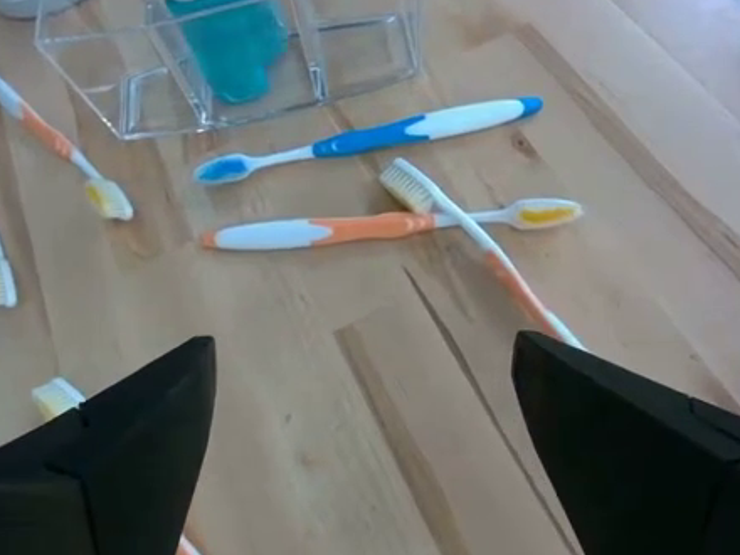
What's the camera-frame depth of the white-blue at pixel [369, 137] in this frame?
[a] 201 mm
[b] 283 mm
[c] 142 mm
b
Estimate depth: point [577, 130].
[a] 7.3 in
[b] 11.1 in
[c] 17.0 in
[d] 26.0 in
b
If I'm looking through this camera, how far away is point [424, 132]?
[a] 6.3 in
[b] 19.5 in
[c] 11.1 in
c
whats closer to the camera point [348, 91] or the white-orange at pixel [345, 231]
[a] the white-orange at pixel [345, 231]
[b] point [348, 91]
a
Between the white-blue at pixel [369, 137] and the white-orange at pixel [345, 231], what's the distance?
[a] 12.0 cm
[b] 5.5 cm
b
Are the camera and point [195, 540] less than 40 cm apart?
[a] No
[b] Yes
b
